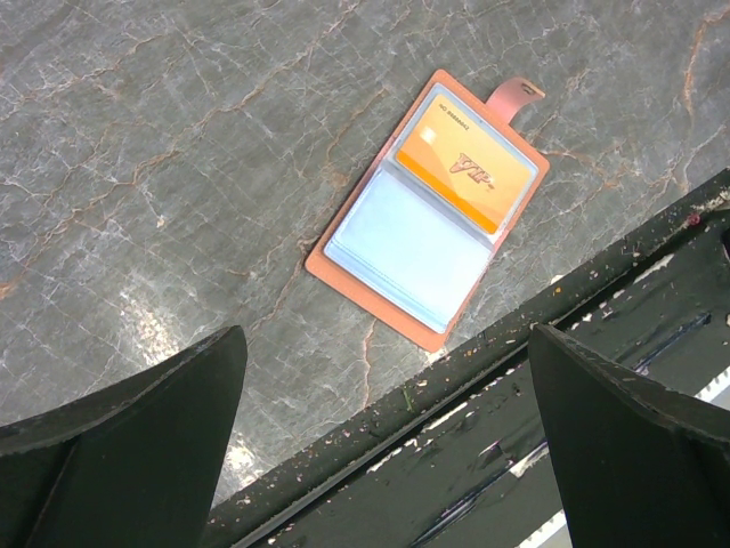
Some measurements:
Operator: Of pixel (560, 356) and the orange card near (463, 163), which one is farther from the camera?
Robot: The orange card near (463, 163), I'd say.
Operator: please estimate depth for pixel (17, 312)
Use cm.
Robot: Maybe 26.9 cm.
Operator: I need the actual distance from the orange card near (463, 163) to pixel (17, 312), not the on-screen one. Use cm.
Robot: Around 27.0 cm.
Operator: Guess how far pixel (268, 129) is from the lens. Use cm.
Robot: About 29.9 cm from the camera.
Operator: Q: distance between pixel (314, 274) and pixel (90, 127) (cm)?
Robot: About 14.5 cm apart.
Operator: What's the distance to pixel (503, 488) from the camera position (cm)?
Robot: Somewhere near 34.0 cm.
